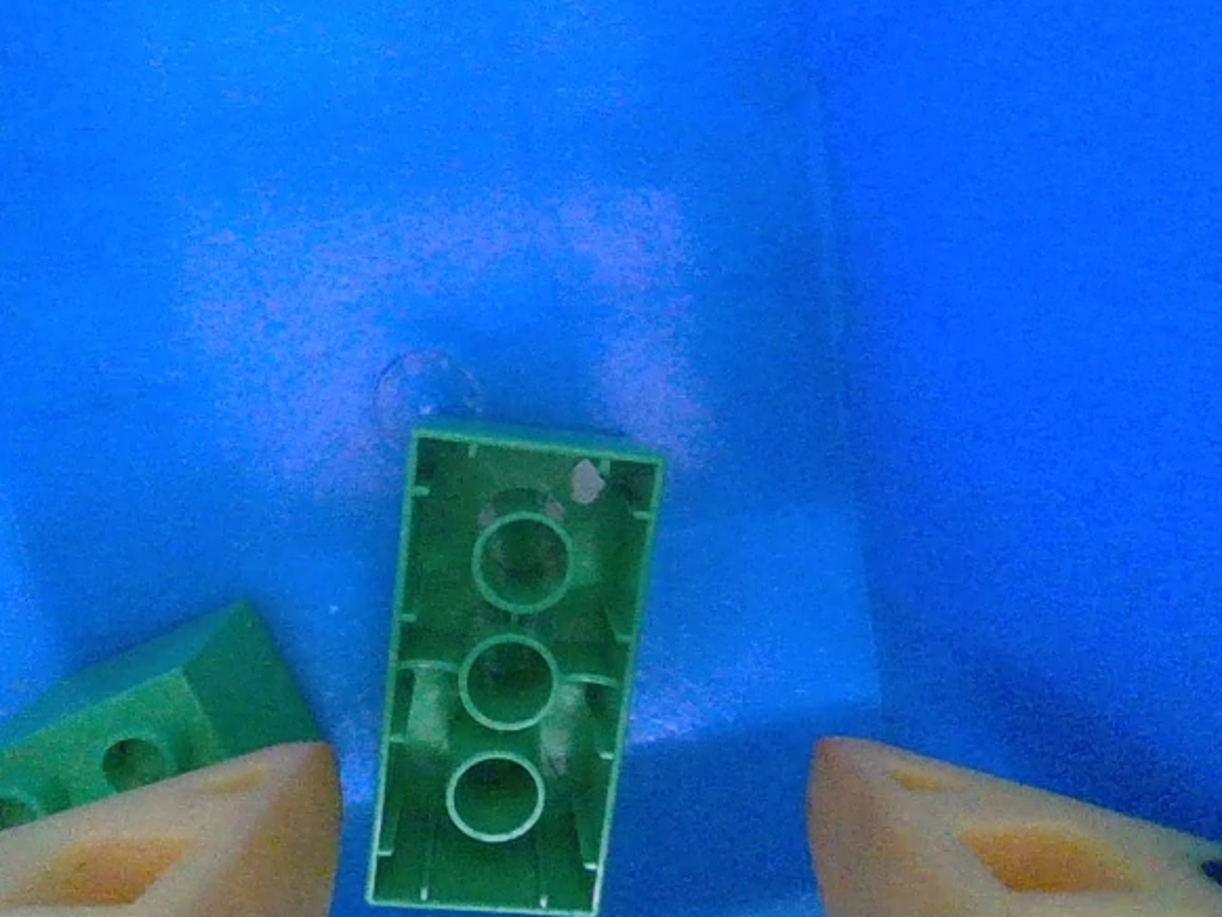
Q1. Is the green plastic brick at (x=528, y=522)'s width bigger than 0.07 meters?
A1. No

Q2. Estimate the camera's range to the blue bin. In metres, please. A rough figure will do.
A2. Roughly 0.11 meters

Q3. how long the green plastic brick at (x=528, y=522) is (metres)? A rough figure will do.
A3. Roughly 0.06 meters

Q4. Quick one: depth of the green plastic brick at (x=528, y=522) (metres)? A rough figure will do.
A4. Roughly 0.11 meters

